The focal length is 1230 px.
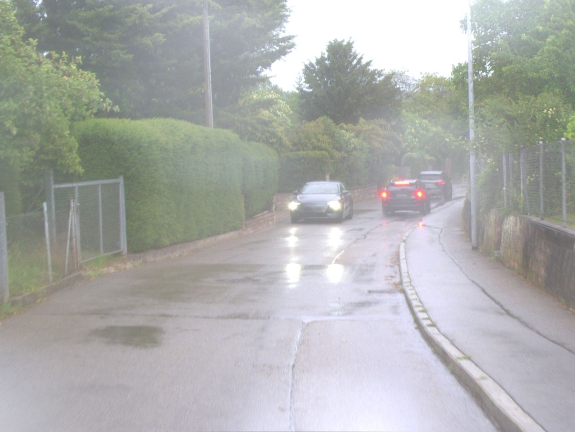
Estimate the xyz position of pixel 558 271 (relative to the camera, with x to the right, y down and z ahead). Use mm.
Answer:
(3406, 698, 15467)

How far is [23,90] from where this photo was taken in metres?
17.2

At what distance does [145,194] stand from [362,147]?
3617cm

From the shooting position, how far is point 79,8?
3817cm

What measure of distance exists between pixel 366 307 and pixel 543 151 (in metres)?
6.11

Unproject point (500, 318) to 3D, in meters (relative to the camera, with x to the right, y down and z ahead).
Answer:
(2.23, 1.06, 12.87)

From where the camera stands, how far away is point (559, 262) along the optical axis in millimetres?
15525

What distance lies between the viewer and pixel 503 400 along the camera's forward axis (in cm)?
827

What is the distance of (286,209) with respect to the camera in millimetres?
43928

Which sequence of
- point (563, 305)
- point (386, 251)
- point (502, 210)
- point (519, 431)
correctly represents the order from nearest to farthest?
point (519, 431) < point (563, 305) < point (502, 210) < point (386, 251)

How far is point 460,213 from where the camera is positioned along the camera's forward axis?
133 ft

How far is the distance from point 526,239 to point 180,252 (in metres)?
8.09

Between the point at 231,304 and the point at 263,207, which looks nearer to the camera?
the point at 231,304

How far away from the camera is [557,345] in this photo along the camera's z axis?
1090cm

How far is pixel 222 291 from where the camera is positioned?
1679 cm

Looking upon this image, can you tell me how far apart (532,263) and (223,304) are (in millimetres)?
5182

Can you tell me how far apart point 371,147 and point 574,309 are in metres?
50.1

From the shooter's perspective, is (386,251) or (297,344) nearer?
(297,344)

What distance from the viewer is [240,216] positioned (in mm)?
34297

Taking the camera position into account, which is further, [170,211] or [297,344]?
[170,211]

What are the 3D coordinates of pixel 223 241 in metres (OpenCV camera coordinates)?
(-1.51, 0.58, 28.93)

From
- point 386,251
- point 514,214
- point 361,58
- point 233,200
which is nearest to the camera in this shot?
point 514,214

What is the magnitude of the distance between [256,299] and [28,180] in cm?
685
